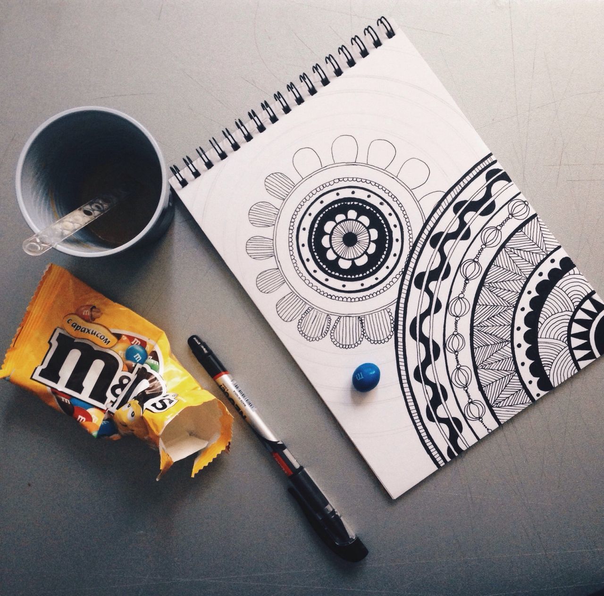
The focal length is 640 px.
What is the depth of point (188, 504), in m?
0.342
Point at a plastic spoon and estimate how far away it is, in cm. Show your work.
Location: (70, 224)
Edge pixels: (25, 252), (124, 192)
Apparent size = sqrt((124 - 25)**2 + (252 - 192)**2) = 116 px
Actual size ~ 5.3 cm
Distance from the camera = focal length * actual size / apparent size = 640 * 5.3 / 116 = 29.2 cm
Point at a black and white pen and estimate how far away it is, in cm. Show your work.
Location: (286, 462)
Edge pixels: (192, 335), (357, 559)
Apparent size = sqrt((357 - 192)**2 + (559 - 335)**2) = 278 px
Actual size ~ 14.6 cm
Distance from the camera = focal length * actual size / apparent size = 640 * 14.6 / 278 = 33.6 cm
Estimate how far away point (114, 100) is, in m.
0.339
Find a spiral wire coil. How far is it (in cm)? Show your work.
Location: (282, 103)
Edge pixels: (177, 179), (390, 25)
Apparent size = sqrt((390 - 177)**2 + (179 - 25)**2) = 263 px
Actual size ~ 13.9 cm
Distance from the camera = focal length * actual size / apparent size = 640 * 13.9 / 263 = 33.8 cm
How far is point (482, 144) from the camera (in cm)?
34.0
